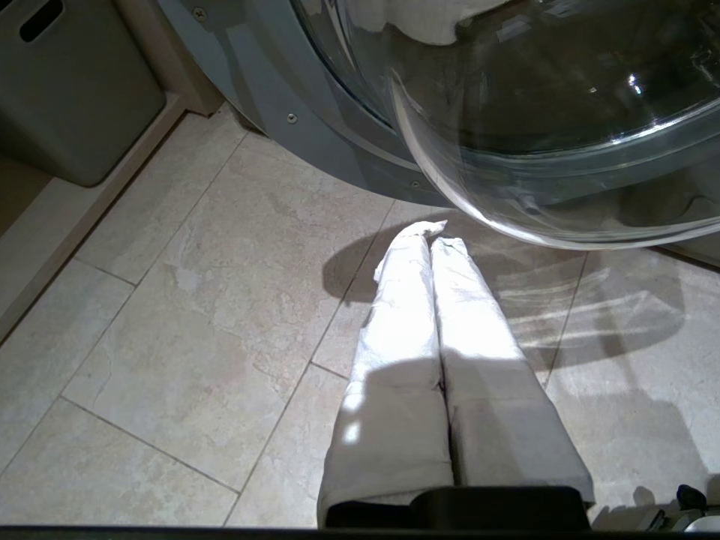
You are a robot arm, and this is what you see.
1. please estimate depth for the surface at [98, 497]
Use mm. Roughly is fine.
Roughly 706 millimetres
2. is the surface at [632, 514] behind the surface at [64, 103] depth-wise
No
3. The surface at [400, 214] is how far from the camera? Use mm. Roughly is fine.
Roughly 862 millimetres
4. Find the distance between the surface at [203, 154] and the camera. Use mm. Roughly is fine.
Roughly 986 millimetres
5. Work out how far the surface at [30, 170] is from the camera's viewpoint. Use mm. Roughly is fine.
Roughly 954 millimetres
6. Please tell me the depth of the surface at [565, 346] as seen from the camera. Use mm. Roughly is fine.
Roughly 720 millimetres
